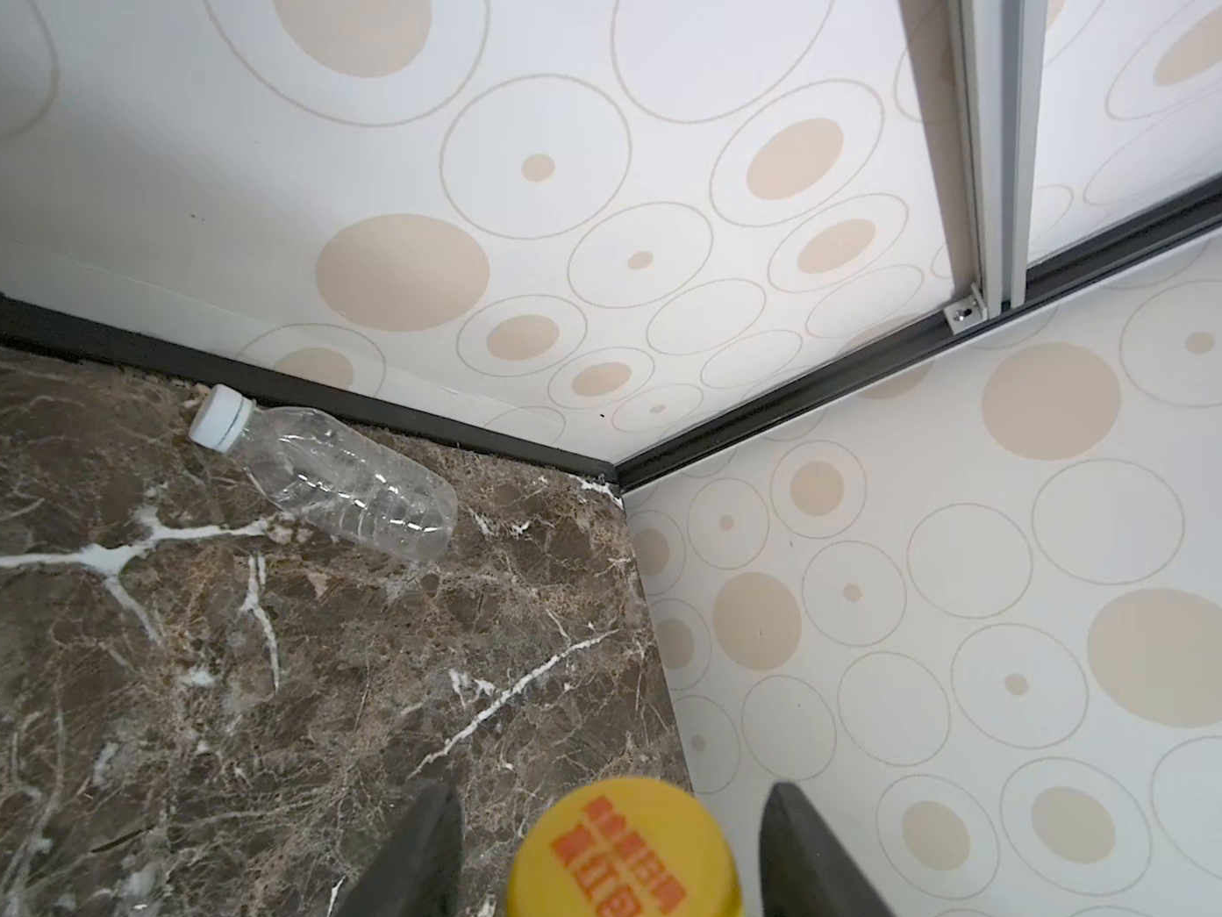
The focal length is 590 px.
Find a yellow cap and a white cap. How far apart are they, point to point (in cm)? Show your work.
Yellow cap: at (626, 877), depth ≈ 7.0 cm
White cap: at (222, 419), depth ≈ 31.4 cm
Gap across the image ≈ 22.1 cm
Depth gap = 31.4 - 7.0 = 24.4 cm
Total distance = sqrt(gap across the image^2 + depth gap^2) = sqrt(22.1^2 + 24.4^2) = 32.9 cm
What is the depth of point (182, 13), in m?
0.22
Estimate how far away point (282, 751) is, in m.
0.31
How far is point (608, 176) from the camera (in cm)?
33.8
